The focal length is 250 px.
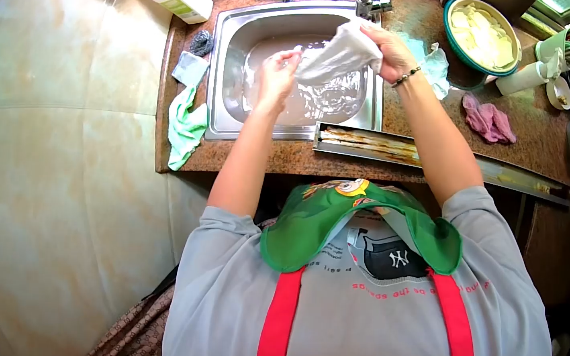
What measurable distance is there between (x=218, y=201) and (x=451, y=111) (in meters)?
0.556

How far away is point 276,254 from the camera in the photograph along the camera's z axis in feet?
0.849

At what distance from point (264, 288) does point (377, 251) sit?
0.131 m

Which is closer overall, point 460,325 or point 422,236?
point 460,325

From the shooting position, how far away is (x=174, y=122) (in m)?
0.619

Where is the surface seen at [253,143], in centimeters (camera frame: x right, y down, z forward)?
(-5.0, -5.5, 38.7)

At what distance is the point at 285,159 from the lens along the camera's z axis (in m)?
0.593

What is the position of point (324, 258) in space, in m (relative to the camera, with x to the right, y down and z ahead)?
(0.038, 0.080, 0.233)

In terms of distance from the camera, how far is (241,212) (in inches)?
14.95

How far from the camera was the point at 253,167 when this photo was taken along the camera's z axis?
38.9 cm

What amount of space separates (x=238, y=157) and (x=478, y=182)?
14.64 inches

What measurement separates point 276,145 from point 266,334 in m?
0.476

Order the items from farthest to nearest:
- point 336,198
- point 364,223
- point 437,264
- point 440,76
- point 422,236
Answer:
point 440,76 > point 336,198 > point 364,223 > point 422,236 > point 437,264

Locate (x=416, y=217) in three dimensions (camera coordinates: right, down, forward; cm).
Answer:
(15.9, 4.6, 26.6)

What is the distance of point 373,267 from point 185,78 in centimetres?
65.9

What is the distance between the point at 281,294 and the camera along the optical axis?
0.198 meters

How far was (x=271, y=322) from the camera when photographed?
0.171 metres

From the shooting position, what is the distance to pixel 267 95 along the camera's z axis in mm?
390

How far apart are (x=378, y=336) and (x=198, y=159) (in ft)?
2.004

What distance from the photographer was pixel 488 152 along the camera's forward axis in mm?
465

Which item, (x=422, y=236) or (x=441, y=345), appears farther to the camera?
(x=422, y=236)

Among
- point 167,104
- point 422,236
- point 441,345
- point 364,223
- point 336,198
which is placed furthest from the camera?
point 167,104

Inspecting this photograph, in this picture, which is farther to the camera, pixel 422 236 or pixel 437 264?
pixel 422 236
